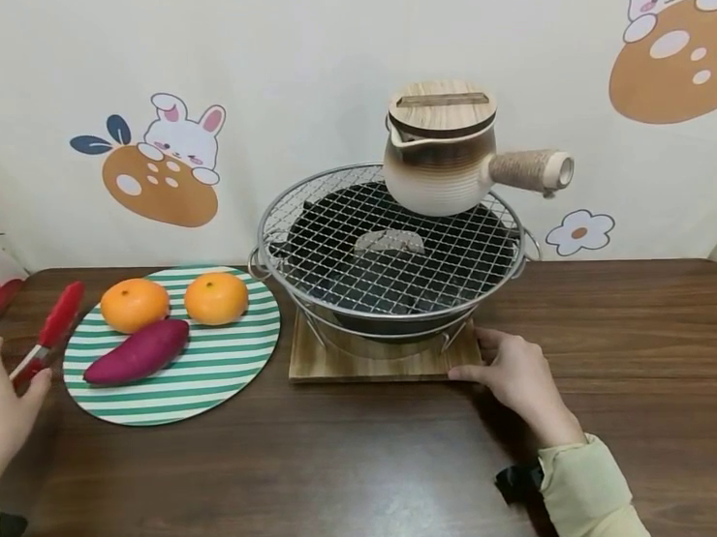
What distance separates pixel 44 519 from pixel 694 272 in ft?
2.713

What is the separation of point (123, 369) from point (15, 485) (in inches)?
5.65

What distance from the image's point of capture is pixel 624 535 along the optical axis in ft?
1.106

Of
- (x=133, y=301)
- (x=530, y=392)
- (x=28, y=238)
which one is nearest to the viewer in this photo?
(x=530, y=392)

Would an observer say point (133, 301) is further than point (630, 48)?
Yes

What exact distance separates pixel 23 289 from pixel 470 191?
24.30 inches

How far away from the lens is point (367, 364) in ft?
1.636

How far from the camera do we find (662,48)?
0.421m

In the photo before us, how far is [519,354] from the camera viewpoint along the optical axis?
1.427 ft

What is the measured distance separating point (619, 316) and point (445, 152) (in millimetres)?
352

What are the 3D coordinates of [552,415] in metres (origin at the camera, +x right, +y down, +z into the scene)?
(0.169, 0.142, 0.388)

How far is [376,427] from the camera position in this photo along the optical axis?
18.65 inches

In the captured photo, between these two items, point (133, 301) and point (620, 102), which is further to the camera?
point (133, 301)

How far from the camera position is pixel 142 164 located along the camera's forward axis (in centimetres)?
50.7

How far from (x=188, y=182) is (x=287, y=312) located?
8.23 inches

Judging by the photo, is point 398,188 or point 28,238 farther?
point 28,238

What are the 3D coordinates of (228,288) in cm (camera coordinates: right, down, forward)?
(-15.7, 2.7, 55.1)

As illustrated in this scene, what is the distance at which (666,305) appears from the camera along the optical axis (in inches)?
22.99

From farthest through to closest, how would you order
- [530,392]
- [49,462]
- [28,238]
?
[28,238]
[49,462]
[530,392]

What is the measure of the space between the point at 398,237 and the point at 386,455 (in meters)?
0.243

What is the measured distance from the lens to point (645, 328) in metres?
0.556

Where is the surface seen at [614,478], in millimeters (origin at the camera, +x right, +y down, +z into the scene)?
(203, 185, 353)

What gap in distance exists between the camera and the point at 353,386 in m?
0.500
